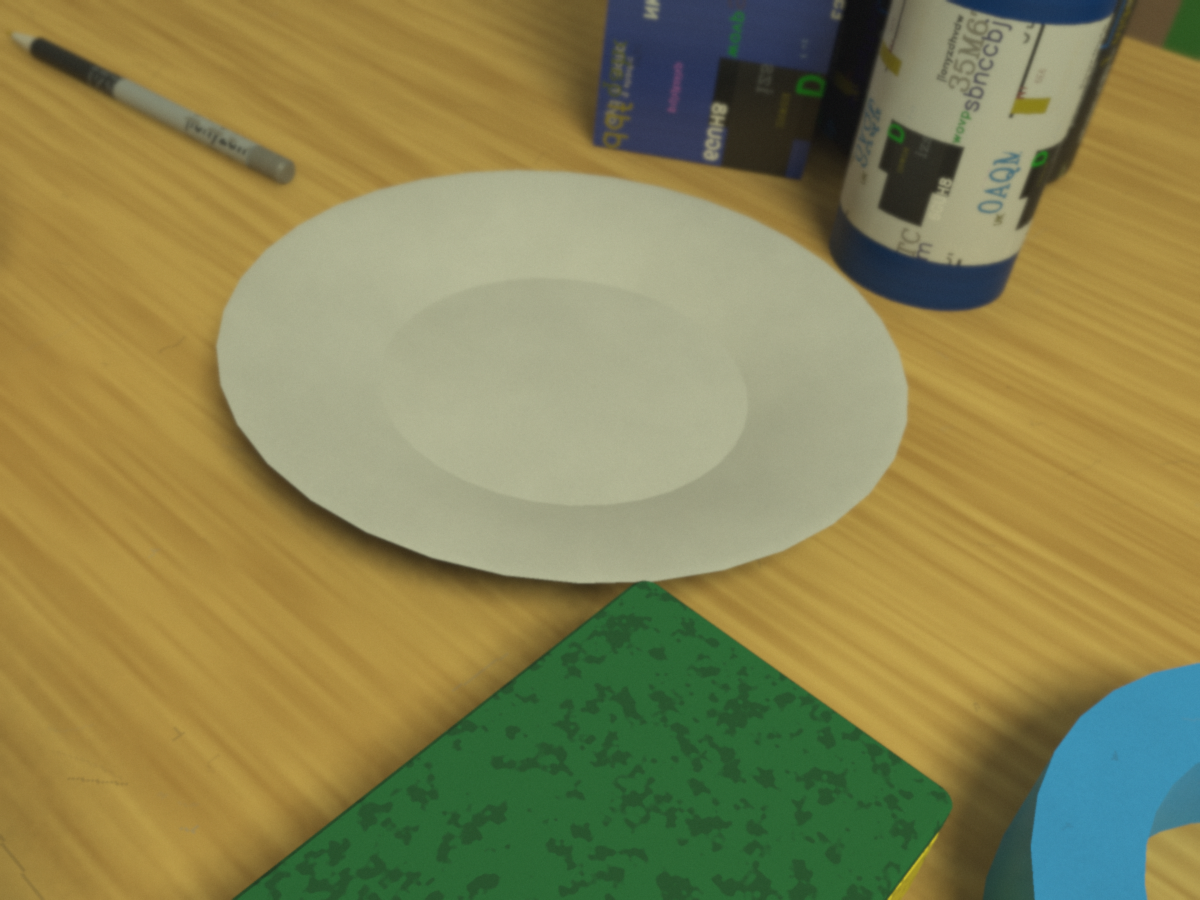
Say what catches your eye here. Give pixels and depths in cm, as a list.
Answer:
- plate [562,376]: 27.1 cm

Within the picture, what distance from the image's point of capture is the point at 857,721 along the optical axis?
8.22 inches

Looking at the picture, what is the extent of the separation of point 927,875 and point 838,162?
0.255 meters

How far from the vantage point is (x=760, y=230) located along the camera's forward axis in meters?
0.306

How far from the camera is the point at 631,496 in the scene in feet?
0.794

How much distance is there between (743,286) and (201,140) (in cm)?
16.8

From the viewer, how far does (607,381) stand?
0.271 metres

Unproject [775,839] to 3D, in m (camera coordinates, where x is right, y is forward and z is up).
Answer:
(0.024, 0.161, -0.054)

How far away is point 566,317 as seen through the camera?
0.289m

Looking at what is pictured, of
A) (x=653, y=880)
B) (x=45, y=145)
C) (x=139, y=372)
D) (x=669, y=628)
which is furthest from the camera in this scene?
(x=45, y=145)

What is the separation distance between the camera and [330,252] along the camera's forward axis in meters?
0.282

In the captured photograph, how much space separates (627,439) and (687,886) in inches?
4.67

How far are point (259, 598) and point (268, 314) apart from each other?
0.073 metres

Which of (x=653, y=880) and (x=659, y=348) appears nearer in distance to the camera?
(x=653, y=880)

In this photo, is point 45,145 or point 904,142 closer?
point 904,142

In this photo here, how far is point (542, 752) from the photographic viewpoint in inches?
6.60

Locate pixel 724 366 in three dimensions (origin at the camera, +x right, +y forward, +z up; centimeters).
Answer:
(3.0, 28.1, 2.0)

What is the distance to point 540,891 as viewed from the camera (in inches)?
5.96
